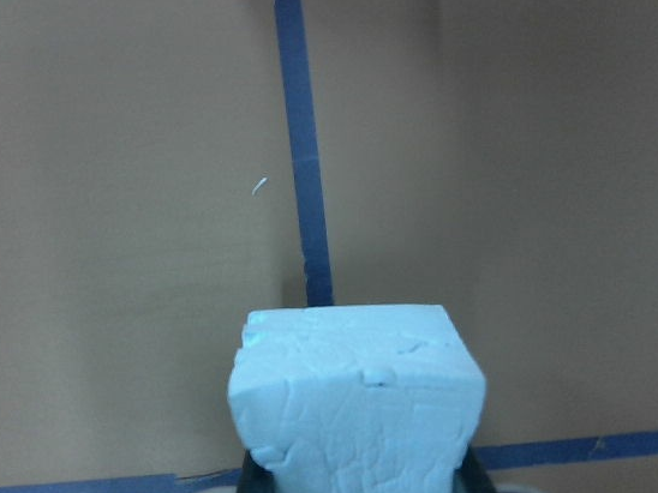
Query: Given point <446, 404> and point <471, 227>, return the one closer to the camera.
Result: point <446, 404>
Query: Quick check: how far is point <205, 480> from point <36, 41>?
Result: 179 millimeters
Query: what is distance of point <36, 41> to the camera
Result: 201 millimeters
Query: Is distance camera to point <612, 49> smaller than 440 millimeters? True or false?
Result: true
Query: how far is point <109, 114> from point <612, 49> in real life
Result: 182 millimeters
